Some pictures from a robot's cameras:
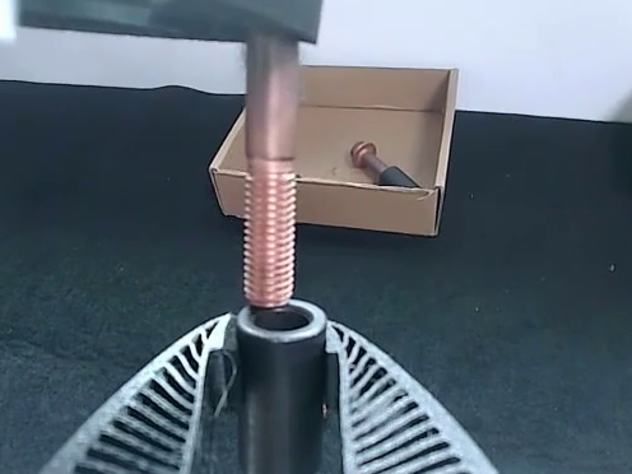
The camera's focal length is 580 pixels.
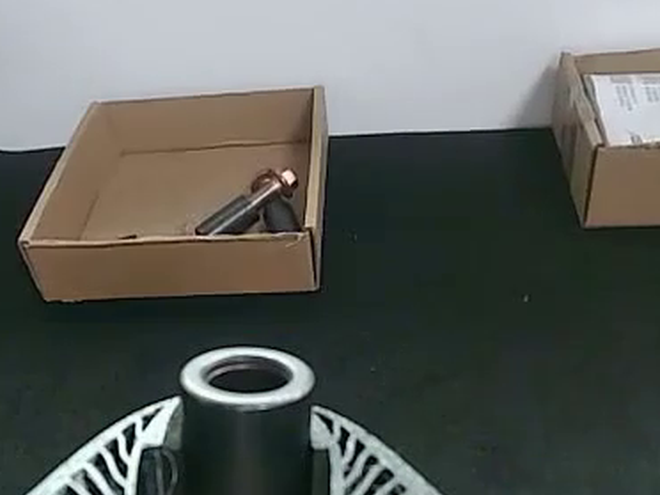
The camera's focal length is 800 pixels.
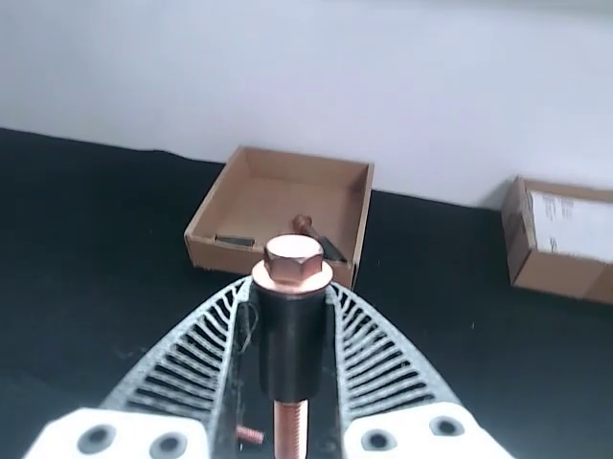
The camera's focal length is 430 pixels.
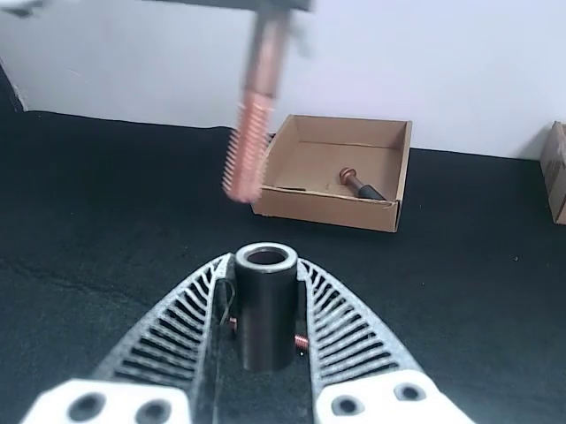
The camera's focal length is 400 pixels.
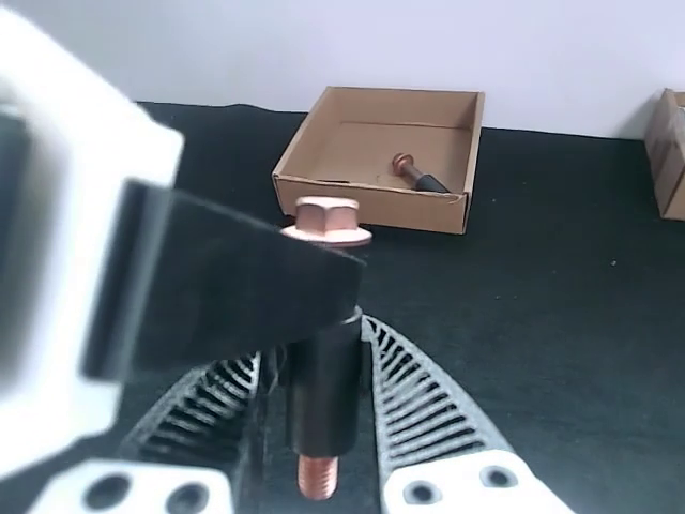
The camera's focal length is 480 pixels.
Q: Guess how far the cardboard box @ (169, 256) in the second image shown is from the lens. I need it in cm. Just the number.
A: 42.3
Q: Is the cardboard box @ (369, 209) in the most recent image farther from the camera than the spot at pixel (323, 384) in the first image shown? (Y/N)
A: Y
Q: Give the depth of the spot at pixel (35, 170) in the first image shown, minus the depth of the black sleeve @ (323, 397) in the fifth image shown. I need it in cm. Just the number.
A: 42.1
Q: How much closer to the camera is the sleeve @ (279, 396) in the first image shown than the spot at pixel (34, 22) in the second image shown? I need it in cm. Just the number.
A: 39.7
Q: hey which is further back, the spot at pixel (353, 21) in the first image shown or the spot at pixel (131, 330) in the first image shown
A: spot at pixel (353, 21) in the first image shown
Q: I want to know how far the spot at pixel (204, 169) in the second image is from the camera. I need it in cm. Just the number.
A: 52.8
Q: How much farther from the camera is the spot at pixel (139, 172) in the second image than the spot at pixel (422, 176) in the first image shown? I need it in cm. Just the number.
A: 10.0
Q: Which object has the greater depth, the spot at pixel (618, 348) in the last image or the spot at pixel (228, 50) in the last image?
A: spot at pixel (228, 50) in the last image
